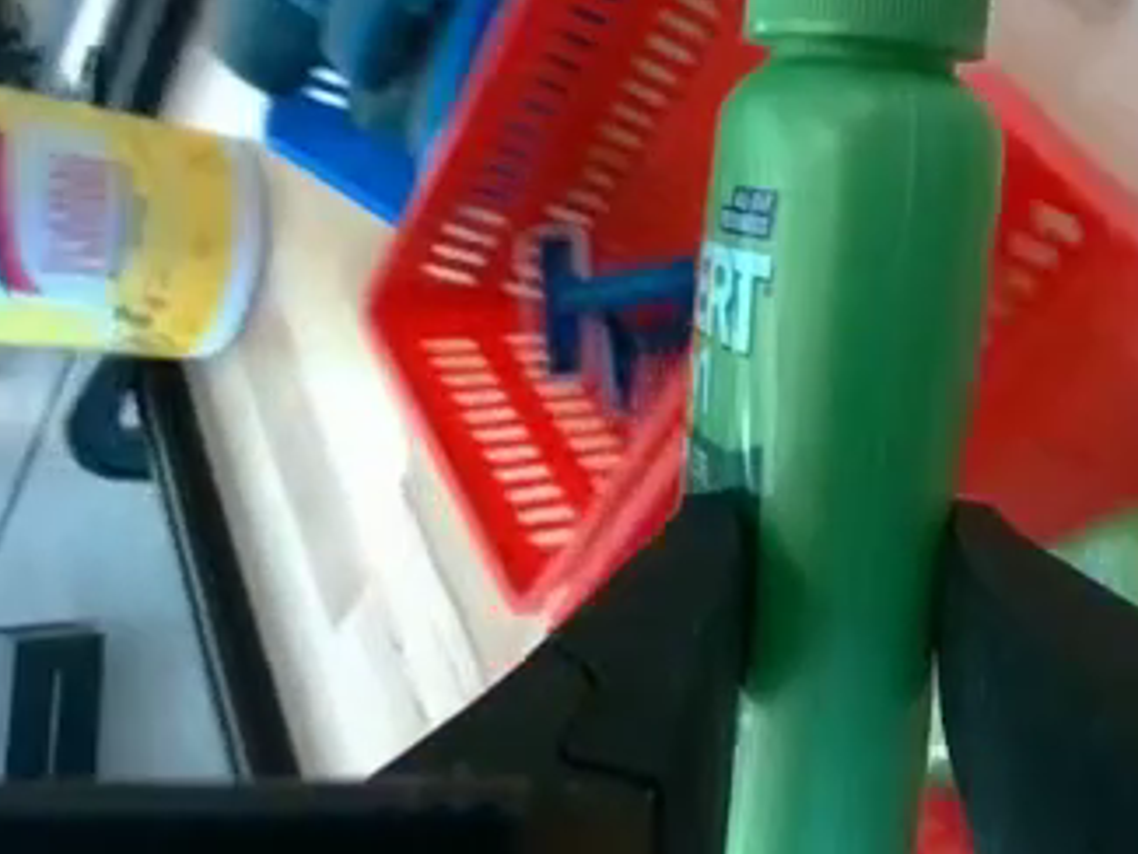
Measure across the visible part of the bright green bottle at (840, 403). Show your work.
Real size ≈ 2.4 cm
Endpoints: (695, 385), (963, 419)
Apparent size = sqrt((963 - 695)^2 + (419 - 385)^2) = 270 px
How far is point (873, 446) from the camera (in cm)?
9.4
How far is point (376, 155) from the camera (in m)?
0.354
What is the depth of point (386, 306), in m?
0.329
